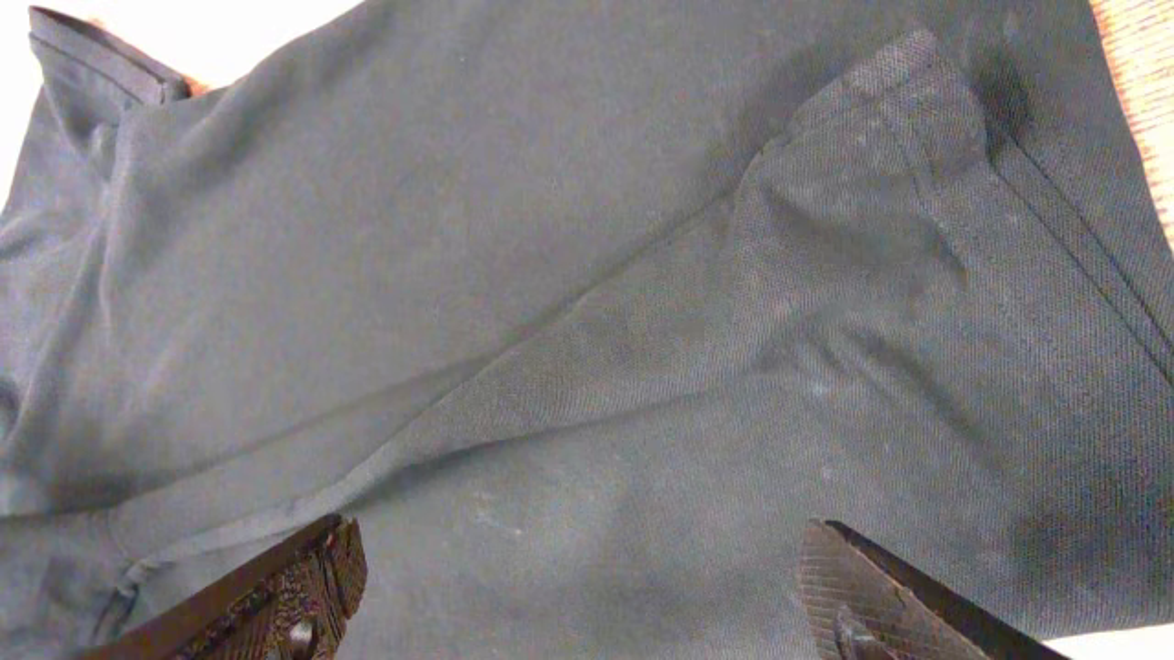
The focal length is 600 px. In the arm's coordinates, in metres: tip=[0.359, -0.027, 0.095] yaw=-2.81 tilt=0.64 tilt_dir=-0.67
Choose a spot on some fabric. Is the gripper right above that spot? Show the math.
Fabric: pixel (606, 312)
Where the gripper would land: (704, 467)
Error right in the picture ~ -0.034 m
Error up in the picture ~ 0.052 m
Picture right, in the arm's axes = (cos(yaw), sin(yaw)) = (cos(-2.81), sin(-2.81)) = (-0.946, -0.326)
Picture up, in the arm's axes = (-sin(yaw), cos(yaw)) = (0.326, -0.946)
Move = error right * picture right + error up * picture up = -0.034 * (-0.946, -0.326) + 0.052 * (0.326, -0.946) = (0.049, -0.038) m
New position = tip + move = (0.359, -0.027) + (0.049, -0.038) = (0.408, -0.065) m
Distance to move = sqrt(0.049**2 + (-0.038)**2) = 0.062 m
Lined up (within 0.02 m)? 0.062 >= 0.02, so no
